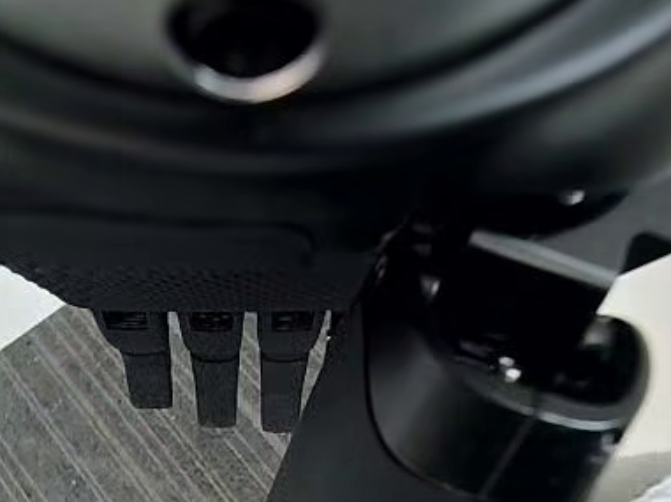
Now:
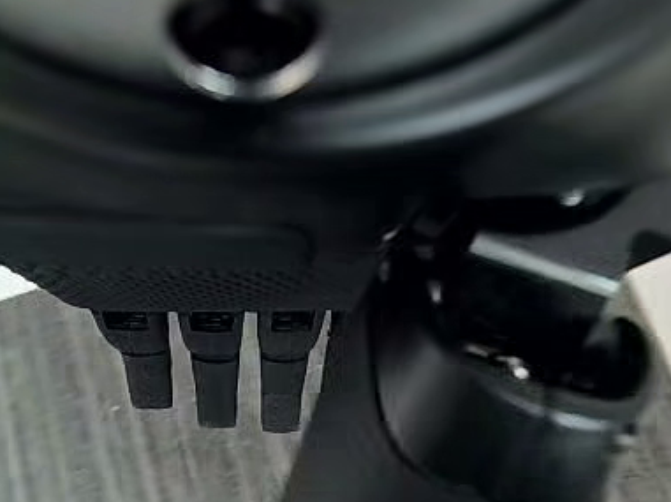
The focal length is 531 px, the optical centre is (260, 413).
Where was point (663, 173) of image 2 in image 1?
on the gripper
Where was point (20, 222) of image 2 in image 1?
on the gripper
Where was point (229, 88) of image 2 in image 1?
moved
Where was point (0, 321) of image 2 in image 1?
out of view
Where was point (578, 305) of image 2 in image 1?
on the gripper
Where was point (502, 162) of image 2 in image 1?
on the gripper
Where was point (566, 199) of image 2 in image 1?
on the gripper
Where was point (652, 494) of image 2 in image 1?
hidden
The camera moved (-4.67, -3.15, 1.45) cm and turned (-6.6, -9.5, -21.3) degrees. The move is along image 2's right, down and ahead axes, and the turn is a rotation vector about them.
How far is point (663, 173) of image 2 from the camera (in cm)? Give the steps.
Match in image 1: it moves with the camera, so can't triangulate
Estimated depth ≈ 5.5 cm
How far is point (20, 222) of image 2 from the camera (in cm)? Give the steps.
Match in image 1: it moves with the camera, so can't triangulate
Estimated depth ≈ 5.5 cm
